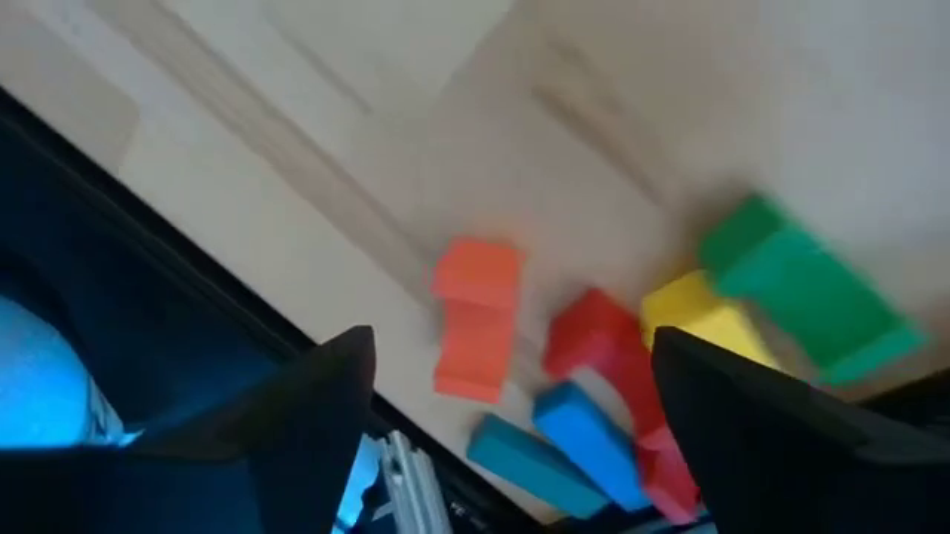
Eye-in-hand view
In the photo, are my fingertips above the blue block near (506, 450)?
Yes.
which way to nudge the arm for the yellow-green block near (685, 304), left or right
Relative to the end effector, the yellow-green block near (685, 304) falls on the right.
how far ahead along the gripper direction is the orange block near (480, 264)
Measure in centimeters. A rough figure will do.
Looking down the gripper's axis, the fingertips are behind the orange block near (480, 264) by 8 cm.
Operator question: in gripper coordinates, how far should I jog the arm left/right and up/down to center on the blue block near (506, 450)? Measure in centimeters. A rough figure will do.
To line the gripper up with the blue block near (506, 450) in its own frame, it should move 1 cm right and 11 cm down.
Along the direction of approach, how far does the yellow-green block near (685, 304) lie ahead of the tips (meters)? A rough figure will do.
The approach depth from the fingertips to the yellow-green block near (685, 304) is about 0.06 m.
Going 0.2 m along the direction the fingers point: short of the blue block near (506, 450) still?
No.
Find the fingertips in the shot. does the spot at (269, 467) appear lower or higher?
In the shot, the spot at (269, 467) appears lower than the fingertips.
